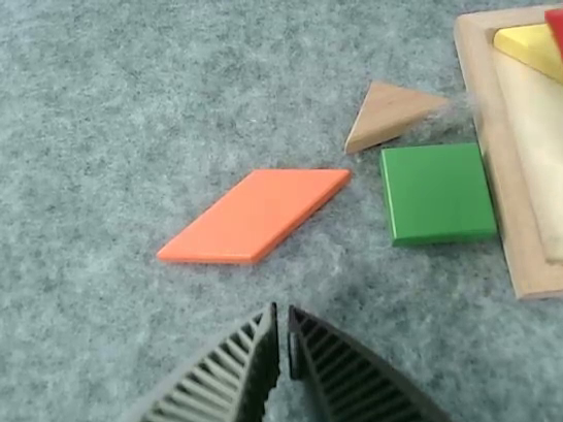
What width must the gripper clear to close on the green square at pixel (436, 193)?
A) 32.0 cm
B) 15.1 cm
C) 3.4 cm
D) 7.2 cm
C) 3.4 cm
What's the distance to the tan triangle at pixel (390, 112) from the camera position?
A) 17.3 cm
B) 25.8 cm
A) 17.3 cm
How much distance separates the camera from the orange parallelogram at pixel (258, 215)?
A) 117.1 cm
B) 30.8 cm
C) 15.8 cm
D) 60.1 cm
C) 15.8 cm
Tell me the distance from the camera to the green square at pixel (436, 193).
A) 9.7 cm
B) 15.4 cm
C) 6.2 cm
B) 15.4 cm
